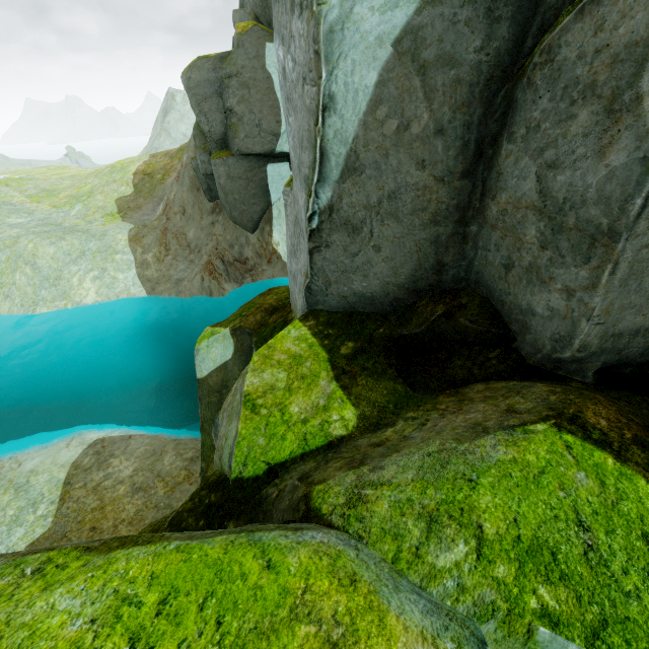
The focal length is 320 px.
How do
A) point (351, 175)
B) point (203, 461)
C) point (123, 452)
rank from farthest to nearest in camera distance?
point (123, 452), point (203, 461), point (351, 175)

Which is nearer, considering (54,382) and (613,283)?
(613,283)

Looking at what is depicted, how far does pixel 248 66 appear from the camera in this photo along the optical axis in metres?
19.1

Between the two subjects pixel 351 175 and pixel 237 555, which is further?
pixel 351 175

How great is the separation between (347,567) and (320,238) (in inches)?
165

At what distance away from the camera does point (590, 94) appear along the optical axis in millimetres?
2686

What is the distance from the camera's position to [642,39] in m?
2.34

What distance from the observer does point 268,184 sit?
22.8m

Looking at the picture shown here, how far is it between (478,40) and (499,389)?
3.54 metres

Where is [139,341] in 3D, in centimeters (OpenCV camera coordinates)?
(-1281, 116, 2247)

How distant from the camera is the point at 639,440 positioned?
85.3 inches

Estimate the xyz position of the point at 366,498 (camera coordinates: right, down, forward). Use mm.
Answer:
(299, 1234, 2303)

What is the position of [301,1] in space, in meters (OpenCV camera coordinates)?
(-0.25, -3.54, 3.56)

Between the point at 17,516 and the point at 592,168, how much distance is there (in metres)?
16.2

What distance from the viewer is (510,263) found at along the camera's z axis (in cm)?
382

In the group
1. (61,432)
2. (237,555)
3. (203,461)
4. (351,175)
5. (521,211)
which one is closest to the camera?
(237,555)

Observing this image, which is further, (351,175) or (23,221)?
(23,221)

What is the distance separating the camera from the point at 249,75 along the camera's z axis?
19.2 metres

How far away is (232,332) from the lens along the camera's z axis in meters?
8.93

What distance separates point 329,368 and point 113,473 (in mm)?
11040

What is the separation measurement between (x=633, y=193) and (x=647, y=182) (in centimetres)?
10

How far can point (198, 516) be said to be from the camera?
362cm

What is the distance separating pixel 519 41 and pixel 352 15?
1.70 m
